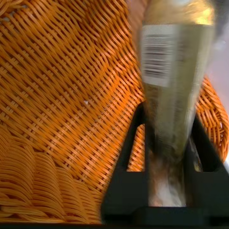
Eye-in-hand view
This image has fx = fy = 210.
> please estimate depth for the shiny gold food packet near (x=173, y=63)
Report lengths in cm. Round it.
7 centimeters.
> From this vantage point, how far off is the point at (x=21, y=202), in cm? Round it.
12 centimeters.
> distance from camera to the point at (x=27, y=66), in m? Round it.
0.19 meters.
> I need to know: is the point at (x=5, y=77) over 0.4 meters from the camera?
No.
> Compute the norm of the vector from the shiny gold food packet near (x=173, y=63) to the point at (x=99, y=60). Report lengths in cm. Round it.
17 centimeters.
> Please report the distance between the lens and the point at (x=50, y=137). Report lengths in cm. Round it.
20 centimeters.
